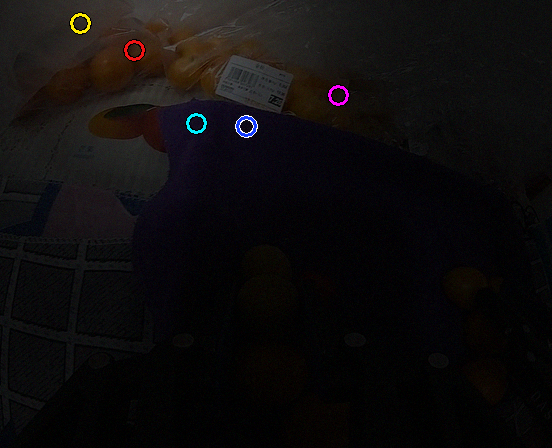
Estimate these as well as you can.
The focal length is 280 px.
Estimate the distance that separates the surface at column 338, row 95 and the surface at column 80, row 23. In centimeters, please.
20.4cm.
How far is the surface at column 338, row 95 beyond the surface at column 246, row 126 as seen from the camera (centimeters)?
5.3cm.
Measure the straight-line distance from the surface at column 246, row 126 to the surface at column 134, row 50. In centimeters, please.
14.2cm.
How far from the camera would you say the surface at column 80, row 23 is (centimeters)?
10.9cm.
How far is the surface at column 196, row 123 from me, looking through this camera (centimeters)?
14.8cm.
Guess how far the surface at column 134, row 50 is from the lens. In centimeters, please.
18.7cm.
